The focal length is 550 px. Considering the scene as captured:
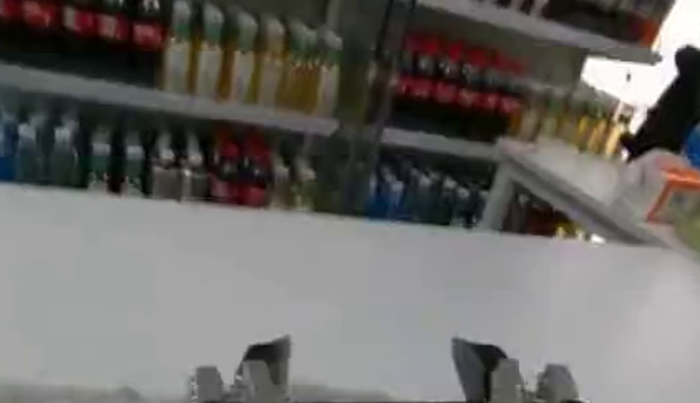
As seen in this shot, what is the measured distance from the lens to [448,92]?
147.8 centimetres

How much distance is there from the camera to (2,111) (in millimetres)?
1293

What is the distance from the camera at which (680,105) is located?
4.706ft

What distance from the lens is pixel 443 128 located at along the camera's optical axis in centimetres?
153.2

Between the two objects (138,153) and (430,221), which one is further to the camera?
(430,221)

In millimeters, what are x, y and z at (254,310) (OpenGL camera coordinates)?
(-76, -88, -435)

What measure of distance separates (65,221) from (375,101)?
91.0 cm

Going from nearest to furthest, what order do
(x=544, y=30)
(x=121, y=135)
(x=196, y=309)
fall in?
(x=196, y=309)
(x=121, y=135)
(x=544, y=30)

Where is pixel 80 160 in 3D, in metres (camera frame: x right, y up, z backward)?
(-0.633, 0.097, -1.275)

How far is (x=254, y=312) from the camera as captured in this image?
1.418 ft

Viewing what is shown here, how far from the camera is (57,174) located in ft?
4.051

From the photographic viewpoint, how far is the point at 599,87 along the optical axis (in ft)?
6.260

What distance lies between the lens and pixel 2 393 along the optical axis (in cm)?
29.9

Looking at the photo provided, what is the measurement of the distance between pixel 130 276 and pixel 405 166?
126.2 cm

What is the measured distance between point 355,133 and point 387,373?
955 millimetres

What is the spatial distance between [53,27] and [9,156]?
29.9 centimetres

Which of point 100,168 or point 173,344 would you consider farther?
point 100,168

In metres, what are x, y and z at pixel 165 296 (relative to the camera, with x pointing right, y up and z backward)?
(-0.145, -0.074, -0.423)

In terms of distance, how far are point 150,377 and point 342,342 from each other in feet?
0.486

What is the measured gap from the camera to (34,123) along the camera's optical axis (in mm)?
1233

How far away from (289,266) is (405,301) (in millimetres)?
114

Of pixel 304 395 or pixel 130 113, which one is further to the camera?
pixel 130 113

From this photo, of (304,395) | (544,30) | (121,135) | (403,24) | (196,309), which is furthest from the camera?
(544,30)
